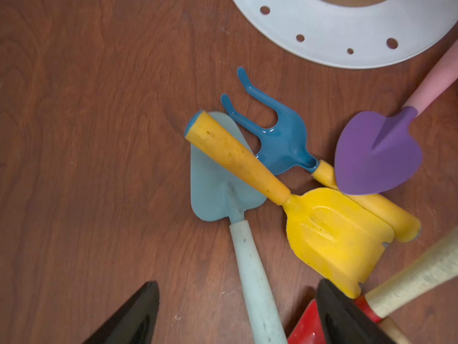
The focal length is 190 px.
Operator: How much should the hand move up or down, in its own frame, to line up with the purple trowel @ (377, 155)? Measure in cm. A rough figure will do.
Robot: up: 2
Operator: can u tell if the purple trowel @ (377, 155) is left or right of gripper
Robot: right
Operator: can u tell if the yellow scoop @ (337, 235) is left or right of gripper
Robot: right
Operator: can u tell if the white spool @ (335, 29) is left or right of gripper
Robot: right
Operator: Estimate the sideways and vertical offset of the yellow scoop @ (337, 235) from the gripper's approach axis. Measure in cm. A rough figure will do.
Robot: right: 9, down: 4
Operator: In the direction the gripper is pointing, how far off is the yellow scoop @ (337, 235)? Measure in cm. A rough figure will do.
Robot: 8
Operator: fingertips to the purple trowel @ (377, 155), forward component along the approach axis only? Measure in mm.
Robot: 113
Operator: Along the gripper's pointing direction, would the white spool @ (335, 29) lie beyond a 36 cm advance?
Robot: No.
